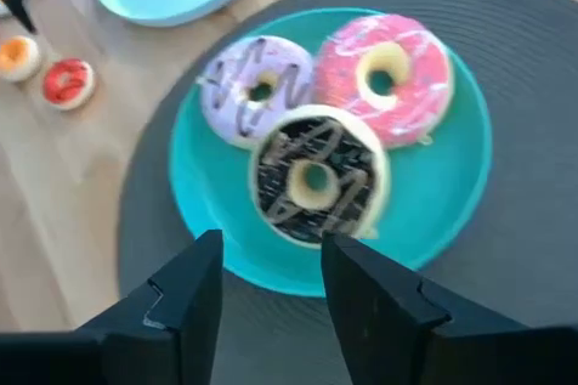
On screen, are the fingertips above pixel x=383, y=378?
yes

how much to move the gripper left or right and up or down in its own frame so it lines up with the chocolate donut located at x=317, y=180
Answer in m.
right: 0.032 metres, down: 0.022 metres

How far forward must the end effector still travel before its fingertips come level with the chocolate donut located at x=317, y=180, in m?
0.119 metres

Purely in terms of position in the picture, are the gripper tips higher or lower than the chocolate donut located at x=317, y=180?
lower

